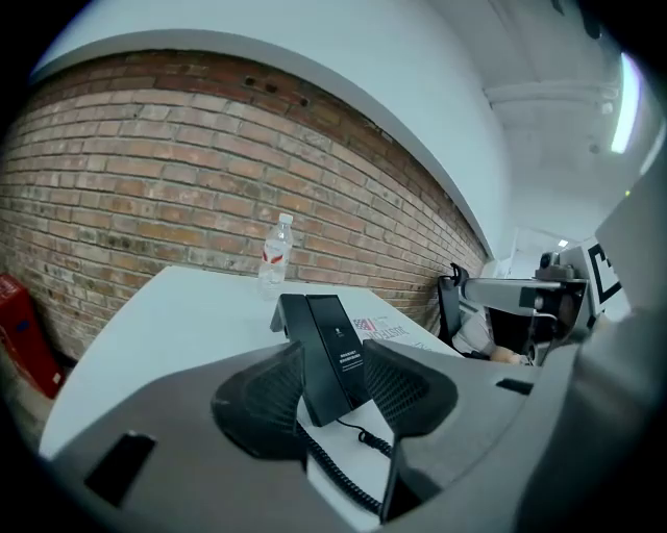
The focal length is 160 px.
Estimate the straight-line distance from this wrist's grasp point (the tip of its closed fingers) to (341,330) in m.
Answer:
0.151

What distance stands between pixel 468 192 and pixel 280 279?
1166 mm

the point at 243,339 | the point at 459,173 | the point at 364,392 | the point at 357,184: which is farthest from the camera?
the point at 459,173

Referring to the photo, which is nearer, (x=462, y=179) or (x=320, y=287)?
(x=320, y=287)

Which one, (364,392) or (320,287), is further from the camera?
(320,287)

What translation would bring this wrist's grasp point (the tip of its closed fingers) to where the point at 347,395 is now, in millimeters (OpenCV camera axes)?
(8, 117, 64)

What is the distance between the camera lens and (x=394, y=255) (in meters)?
0.802

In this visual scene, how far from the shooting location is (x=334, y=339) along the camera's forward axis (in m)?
0.230

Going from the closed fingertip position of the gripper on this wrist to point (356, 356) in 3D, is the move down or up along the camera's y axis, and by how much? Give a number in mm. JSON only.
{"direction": "down", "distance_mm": 90}

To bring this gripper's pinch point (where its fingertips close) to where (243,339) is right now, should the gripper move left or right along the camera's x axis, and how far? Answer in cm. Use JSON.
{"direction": "left", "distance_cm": 17.4}

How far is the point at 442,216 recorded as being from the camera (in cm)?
92.5

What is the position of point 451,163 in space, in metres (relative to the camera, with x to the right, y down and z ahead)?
(0.594, -0.523, 0.612)

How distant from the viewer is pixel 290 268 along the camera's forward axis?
0.559 meters

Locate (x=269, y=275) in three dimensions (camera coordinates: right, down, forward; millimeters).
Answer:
(-162, 23, 371)

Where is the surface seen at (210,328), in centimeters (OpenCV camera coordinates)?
(-23.1, 11.5, 23.5)

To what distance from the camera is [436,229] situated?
0.933 metres

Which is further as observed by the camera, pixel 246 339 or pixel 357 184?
pixel 357 184

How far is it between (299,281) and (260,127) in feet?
1.790

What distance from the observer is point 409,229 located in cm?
79.7

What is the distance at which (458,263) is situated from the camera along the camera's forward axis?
131.3 centimetres

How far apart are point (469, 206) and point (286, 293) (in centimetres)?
119.9

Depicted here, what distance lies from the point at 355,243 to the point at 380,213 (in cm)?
18.1

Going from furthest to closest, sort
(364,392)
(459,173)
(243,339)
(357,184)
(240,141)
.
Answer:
(459,173), (357,184), (240,141), (243,339), (364,392)

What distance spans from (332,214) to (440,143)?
617mm

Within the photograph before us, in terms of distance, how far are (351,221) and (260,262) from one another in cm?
38.0

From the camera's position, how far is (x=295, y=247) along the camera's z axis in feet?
1.788

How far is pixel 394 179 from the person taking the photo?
649 mm
